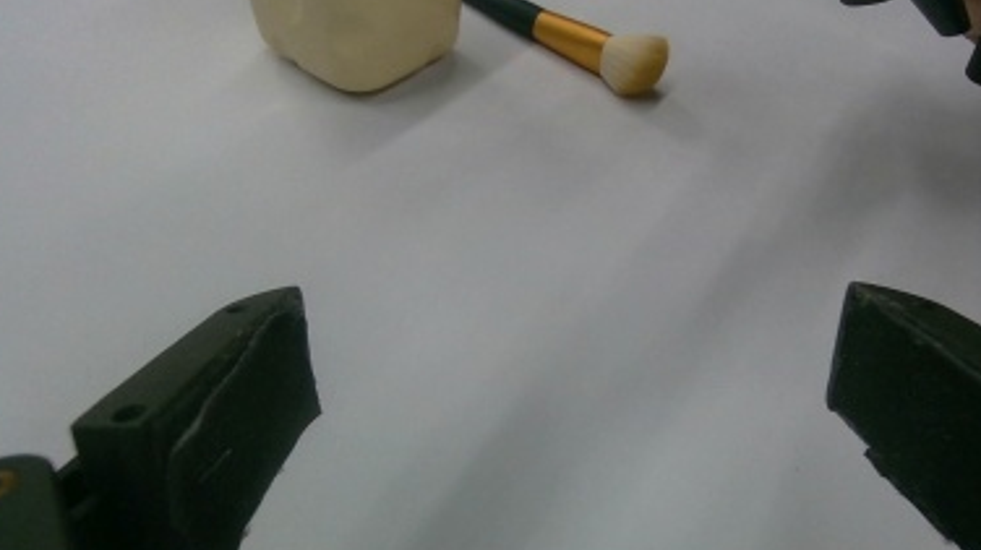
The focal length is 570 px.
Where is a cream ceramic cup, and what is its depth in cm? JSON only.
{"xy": [358, 16], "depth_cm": 23.7}
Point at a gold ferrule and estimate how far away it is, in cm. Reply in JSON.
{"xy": [564, 35], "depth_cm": 30.5}
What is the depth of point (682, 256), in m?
0.230
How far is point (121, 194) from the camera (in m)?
0.219
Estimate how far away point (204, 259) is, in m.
0.204
